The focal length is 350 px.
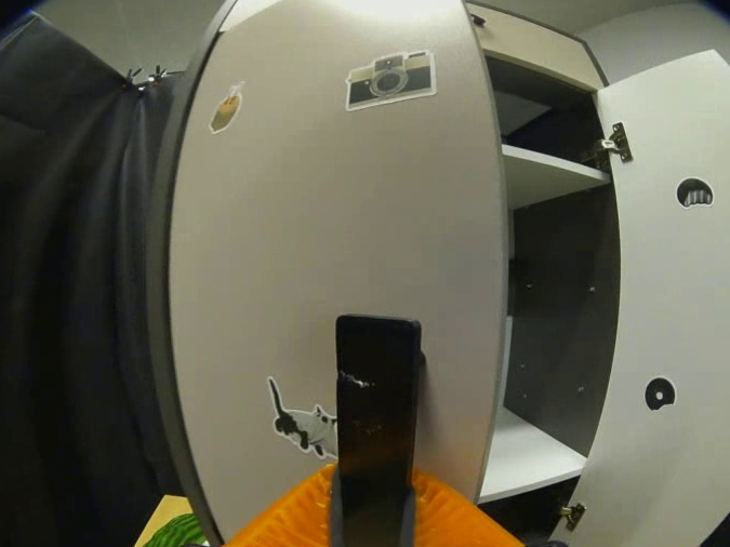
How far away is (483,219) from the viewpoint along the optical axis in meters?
0.121

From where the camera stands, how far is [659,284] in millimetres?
278

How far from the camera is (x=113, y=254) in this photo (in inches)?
29.27

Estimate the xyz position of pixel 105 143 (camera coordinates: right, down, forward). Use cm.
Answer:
(-70.7, -44.2, 69.4)

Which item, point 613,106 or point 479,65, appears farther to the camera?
point 613,106

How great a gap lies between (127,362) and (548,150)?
3.472 ft

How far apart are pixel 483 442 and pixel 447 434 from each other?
1.6cm

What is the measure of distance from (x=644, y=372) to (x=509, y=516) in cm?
41.0

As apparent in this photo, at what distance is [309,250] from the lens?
16.0cm

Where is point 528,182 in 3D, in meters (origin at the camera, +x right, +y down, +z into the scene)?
(0.221, -0.149, 0.424)

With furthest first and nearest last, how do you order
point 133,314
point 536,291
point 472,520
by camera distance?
point 133,314 > point 536,291 > point 472,520

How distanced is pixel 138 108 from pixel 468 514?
1.271 metres

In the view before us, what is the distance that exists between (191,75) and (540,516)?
822mm

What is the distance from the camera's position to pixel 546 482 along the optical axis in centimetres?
32.0

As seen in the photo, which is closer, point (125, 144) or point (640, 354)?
point (640, 354)

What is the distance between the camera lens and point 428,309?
0.425 ft

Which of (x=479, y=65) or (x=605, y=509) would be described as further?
(x=605, y=509)

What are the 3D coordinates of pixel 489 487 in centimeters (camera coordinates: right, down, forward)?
(15.4, 28.9, 32.5)

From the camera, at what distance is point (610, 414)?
1.059 ft

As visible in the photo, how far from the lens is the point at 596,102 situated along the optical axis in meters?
0.351

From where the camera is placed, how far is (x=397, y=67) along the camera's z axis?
0.141 m

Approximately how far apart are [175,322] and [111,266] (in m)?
0.717

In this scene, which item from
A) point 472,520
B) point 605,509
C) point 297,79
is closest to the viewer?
point 472,520
